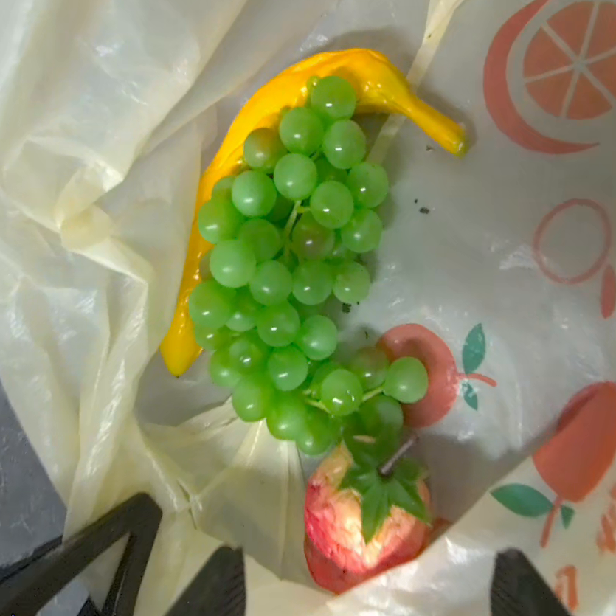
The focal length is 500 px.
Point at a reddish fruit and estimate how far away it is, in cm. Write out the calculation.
Location: (343, 558)
Edge pixels: (307, 493), (388, 569)
Span in the image = √((388 − 307)² + (569 − 493)²) = 111 px
Real span ≈ 4.1 cm
Depth = focal length × real span / span in the image = 500 × 4.1 / 111 = 18.5 cm
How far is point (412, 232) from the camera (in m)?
0.229
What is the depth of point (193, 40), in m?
0.180
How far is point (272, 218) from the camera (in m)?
0.221
